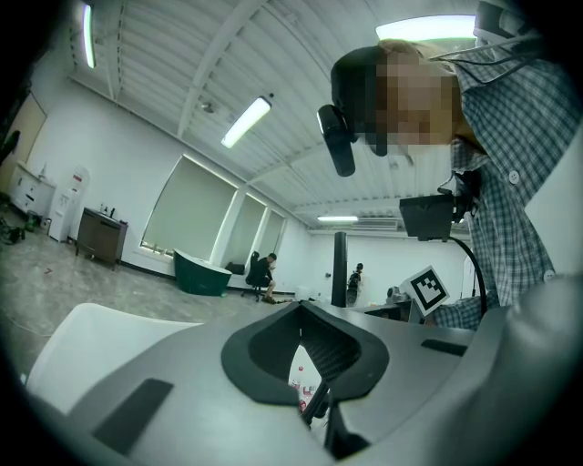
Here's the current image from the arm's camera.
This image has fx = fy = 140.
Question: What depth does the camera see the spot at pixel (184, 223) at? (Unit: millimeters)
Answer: Close to 2710 millimeters.

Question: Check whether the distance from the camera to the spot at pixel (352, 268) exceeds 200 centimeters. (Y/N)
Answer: Y

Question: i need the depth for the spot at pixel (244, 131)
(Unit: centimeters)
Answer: 168.9 centimeters, roughly.

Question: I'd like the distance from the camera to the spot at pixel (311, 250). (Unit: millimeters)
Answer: Roughly 5468 millimeters.

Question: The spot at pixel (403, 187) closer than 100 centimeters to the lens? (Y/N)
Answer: N

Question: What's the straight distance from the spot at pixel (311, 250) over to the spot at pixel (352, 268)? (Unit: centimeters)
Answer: Looks like 176.9 centimeters.

